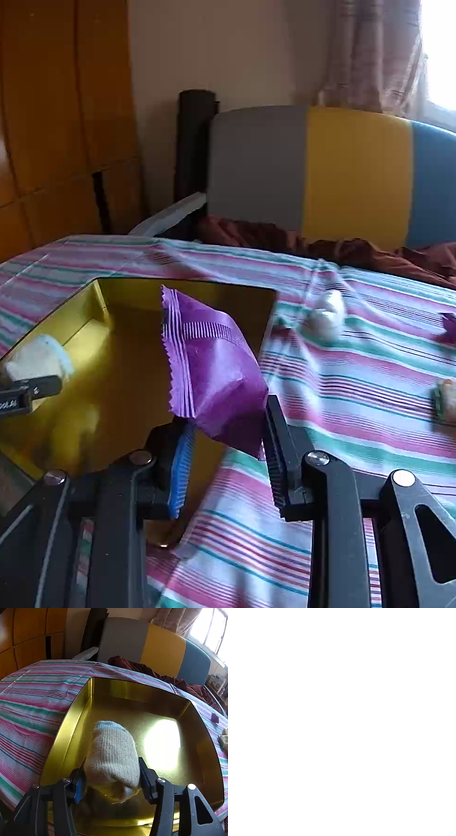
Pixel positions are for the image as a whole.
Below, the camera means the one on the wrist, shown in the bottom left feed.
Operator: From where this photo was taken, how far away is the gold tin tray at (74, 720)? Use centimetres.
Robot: 17.6 centimetres
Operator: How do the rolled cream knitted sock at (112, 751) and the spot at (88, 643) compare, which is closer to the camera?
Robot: the rolled cream knitted sock at (112, 751)
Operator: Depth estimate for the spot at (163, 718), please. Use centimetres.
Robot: 25.0 centimetres
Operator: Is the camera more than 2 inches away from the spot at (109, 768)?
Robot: yes
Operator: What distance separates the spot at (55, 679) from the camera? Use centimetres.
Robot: 30.6 centimetres
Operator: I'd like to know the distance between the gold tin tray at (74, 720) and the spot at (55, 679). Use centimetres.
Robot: 23.1 centimetres
